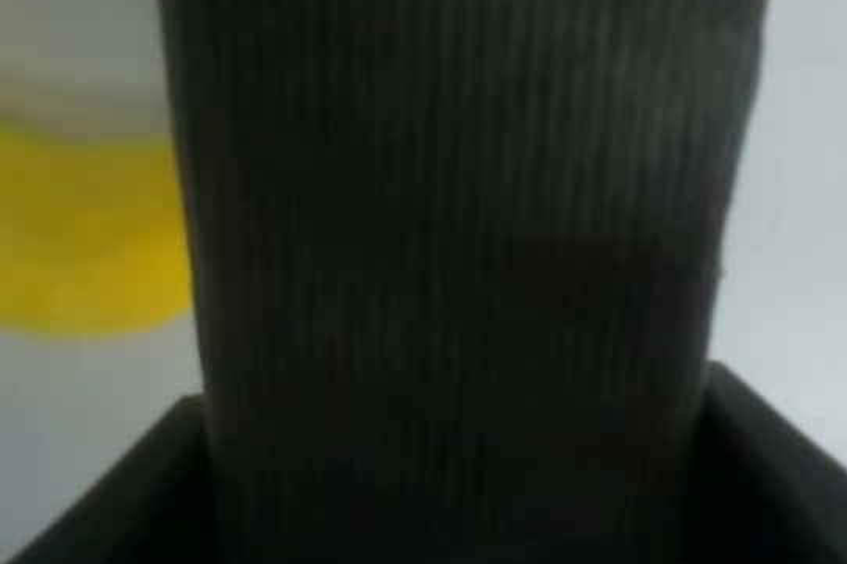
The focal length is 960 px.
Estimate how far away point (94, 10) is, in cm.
22.4
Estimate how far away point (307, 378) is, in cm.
9.5
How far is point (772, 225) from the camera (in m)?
0.234
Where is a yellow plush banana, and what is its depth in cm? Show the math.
Pixel: (91, 222)
Edge pixels: (95, 141), (95, 335)
Size in pixels = 335 - 141 = 194 px
Physical size ≈ 4.7 cm
Distance from the camera = focal length * physical size / size in pixels = 960 * 4.7 / 194 = 23.3 cm
